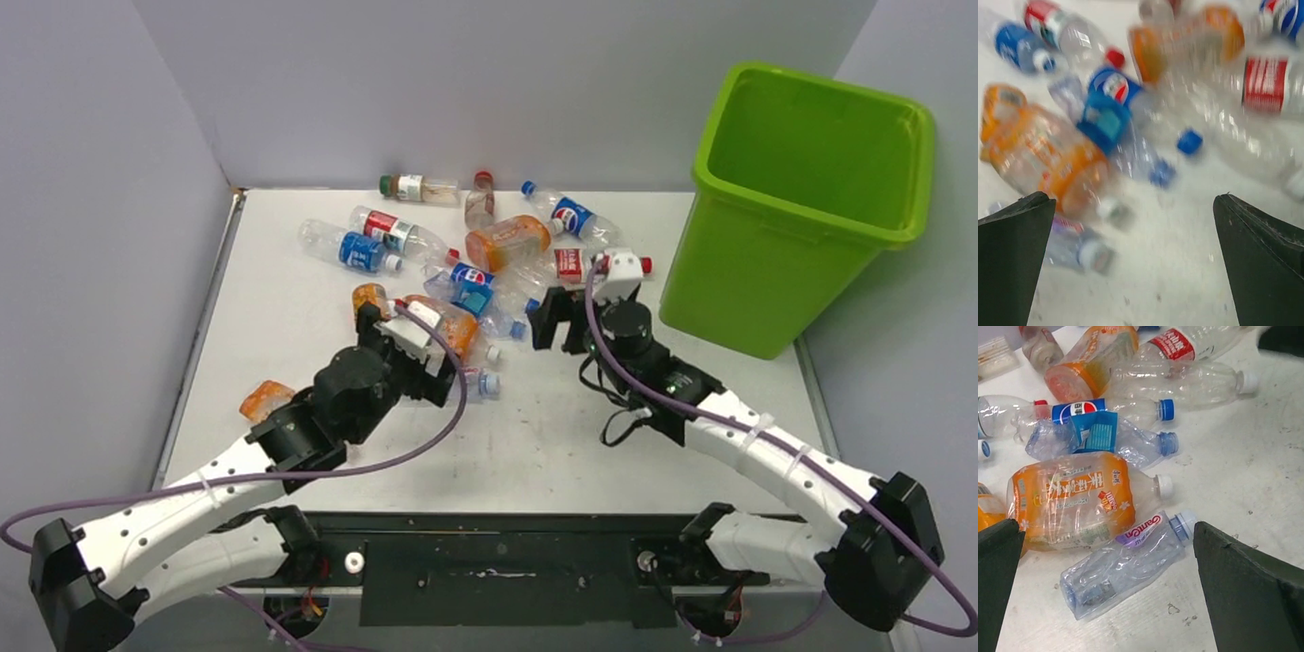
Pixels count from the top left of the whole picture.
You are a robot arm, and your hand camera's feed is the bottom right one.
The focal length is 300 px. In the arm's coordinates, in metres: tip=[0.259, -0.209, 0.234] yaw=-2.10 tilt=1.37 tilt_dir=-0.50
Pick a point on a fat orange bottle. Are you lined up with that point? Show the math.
Fat orange bottle: at (1070, 499)
Where the gripper would land, going straight down: (1137, 594)
Error right in the image ≈ -0.070 m
Error up in the image ≈ 0.097 m
Image right, in the arm's axes = (cos(yaw), sin(yaw)) = (cos(-2.10), sin(-2.10)) = (-0.505, -0.863)
Image up, in the arm's axes = (-sin(yaw), cos(yaw)) = (0.863, -0.505)
Move = error right * image right + error up * image up = -0.070 * (-0.505, -0.863) + 0.097 * (0.863, -0.505) = (0.119, 0.011) m
Goal = tip + move = (0.259, -0.209) + (0.119, 0.011) = (0.378, -0.198) m
Length of the move = sqrt(0.119^2 + 0.011^2) = 0.120 m
Lined up (within 0.02 m)? 0.120 >= 0.02, so no
